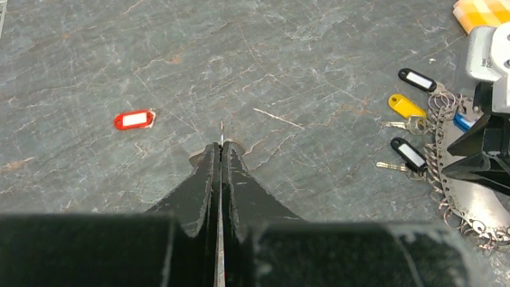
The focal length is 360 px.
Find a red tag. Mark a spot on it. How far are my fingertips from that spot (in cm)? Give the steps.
Where the fingertips would meet: pixel (221, 149), depth ≈ 14.9 cm
Red tag: pixel (139, 118), depth ≈ 44.6 cm
Forward = object depth - fingertip depth = 44.6 - 14.9 = 29.7 cm
Right of the fingertips ≈ -10.7 cm
Down from the fingertips ≈ -0.3 cm
Distance = sqrt(forward^2 + right^2 + down^2) = sqrt(29.7^2 + (-10.7)^2 + (-0.3)^2) = 31.6 cm
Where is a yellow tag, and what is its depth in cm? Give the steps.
Pixel: (398, 101)
Edge pixels: (390, 97), (416, 115)
Size in pixels = sqrt((416 - 390)^2 + (115 - 97)^2) = 32 px
Actual size ≈ 3.7 cm
Depth = focal length * actual size / size in pixels = 360 * 3.7 / 32 = 41.6 cm
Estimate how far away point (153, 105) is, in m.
0.460
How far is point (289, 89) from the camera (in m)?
0.462
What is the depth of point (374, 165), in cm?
40.2
